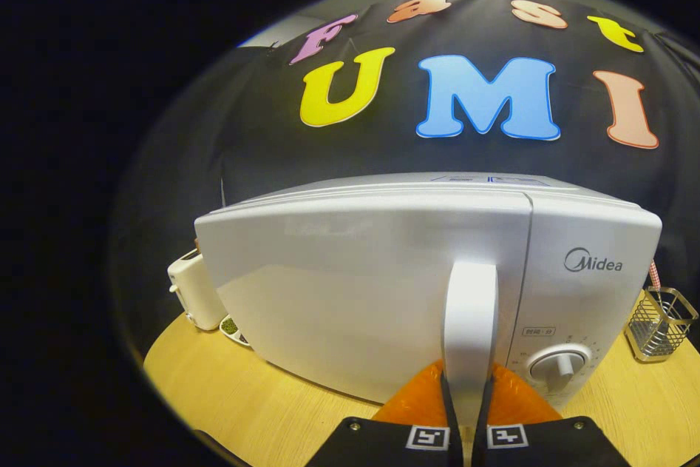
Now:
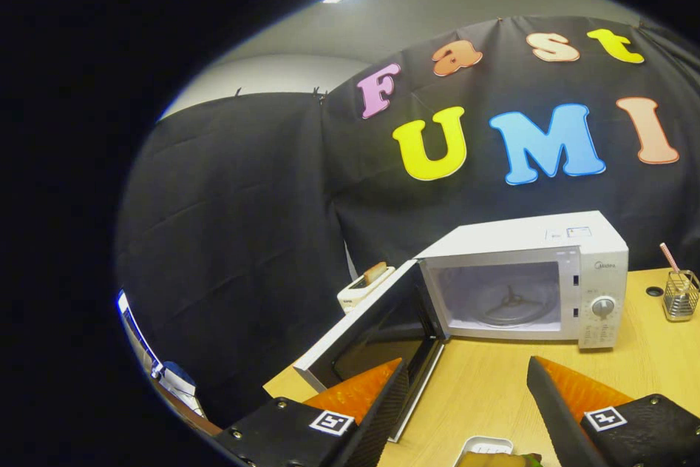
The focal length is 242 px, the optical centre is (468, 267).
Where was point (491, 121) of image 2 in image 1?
[422, 61]
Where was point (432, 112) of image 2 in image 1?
[359, 53]
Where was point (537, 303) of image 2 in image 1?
hidden
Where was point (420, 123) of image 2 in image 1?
[338, 64]
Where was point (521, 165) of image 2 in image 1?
[443, 113]
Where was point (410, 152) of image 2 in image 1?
[312, 95]
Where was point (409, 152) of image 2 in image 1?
[310, 95]
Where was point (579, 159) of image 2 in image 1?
[526, 118]
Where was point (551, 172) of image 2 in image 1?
[483, 128]
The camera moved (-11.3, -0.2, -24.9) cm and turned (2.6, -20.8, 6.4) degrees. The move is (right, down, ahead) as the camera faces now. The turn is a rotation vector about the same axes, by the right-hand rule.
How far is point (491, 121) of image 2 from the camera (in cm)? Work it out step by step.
Match in image 1: (422, 61)
Lens distortion: too large to triangulate
Depth: about 69.1 cm
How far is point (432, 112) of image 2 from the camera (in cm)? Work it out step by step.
Match in image 1: (359, 53)
Lens distortion: too large to triangulate
Depth: about 74.2 cm
